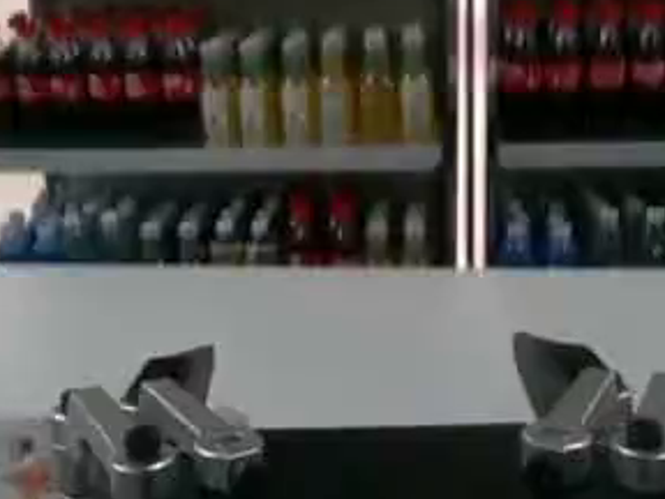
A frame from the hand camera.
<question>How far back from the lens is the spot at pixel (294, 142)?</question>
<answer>55.1 inches from the camera.</answer>
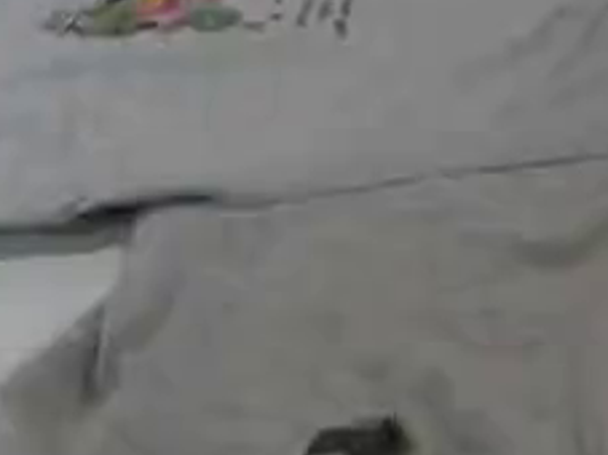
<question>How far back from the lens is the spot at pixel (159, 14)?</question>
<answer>19.3 inches from the camera.</answer>
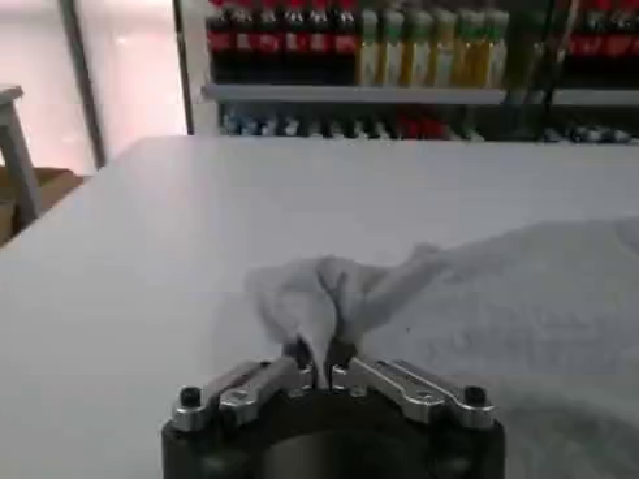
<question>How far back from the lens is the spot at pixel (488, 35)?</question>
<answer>49.3 inches from the camera.</answer>
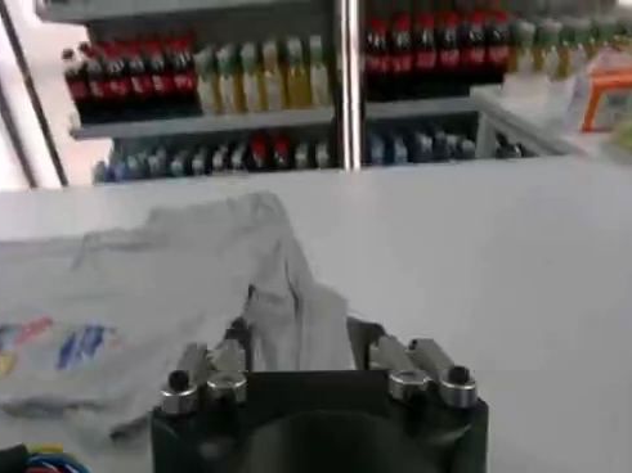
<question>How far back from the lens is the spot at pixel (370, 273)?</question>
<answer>17.0 inches from the camera.</answer>
